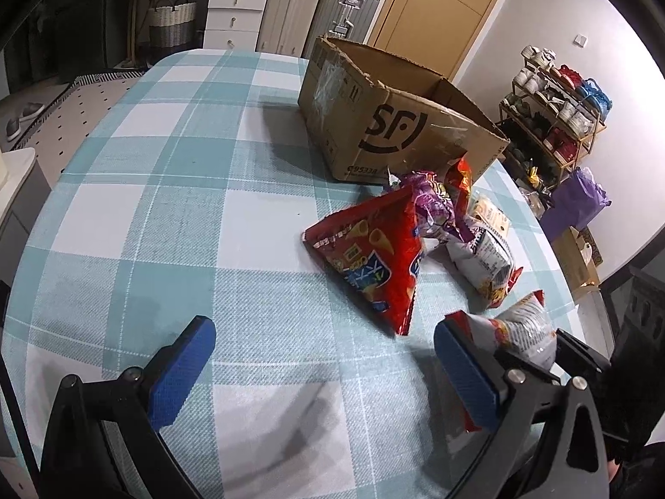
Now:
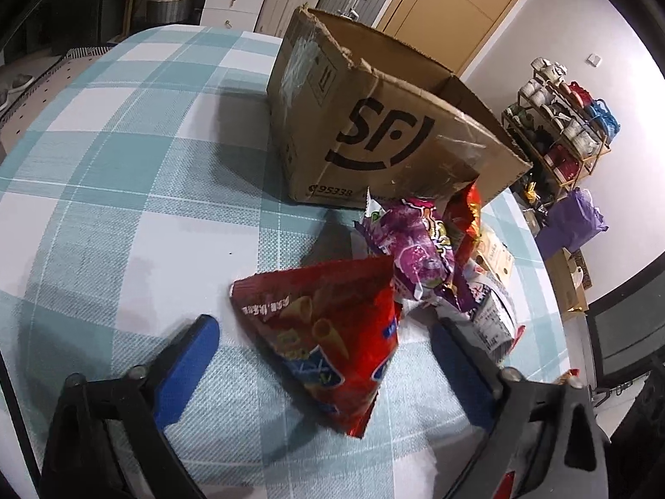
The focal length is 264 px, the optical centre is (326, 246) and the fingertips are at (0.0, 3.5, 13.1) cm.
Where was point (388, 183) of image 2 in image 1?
[401, 162]
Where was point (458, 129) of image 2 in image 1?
[444, 119]
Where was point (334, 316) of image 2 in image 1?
[382, 226]
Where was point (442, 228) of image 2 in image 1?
[443, 187]
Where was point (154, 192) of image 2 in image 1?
[232, 177]
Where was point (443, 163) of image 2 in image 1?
[438, 144]
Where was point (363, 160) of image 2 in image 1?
[383, 146]
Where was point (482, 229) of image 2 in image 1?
[479, 196]
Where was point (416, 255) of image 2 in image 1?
[425, 199]
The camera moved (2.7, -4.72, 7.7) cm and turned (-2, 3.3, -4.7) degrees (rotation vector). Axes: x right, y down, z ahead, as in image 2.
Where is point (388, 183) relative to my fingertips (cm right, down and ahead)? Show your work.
Same point in image 1: (401, 162)
Lens distortion: too large to triangulate
Depth by eye ≈ 19.9 cm
Right of the camera ≈ 4.9 cm
Down from the camera ≈ -4.9 cm
Offset = (right, down, depth) − fingertips = (4.9, -4.9, 19.9) − (0.0, 3.5, 13.1) = (4.9, -8.4, 6.8) cm
Would closing now pinch that exact spot? no
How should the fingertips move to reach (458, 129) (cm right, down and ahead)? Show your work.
Same point in image 1: (444, 119)
Lens distortion: too large to triangulate
Depth by eye ≈ 15.2 cm
Right of the camera ≈ 9.1 cm
Down from the camera ≈ -8.0 cm
Offset = (right, down, depth) − fingertips = (9.1, -8.0, 15.2) − (0.0, 3.5, 13.1) = (9.1, -11.5, 2.1) cm
Would closing now pinch that exact spot? no
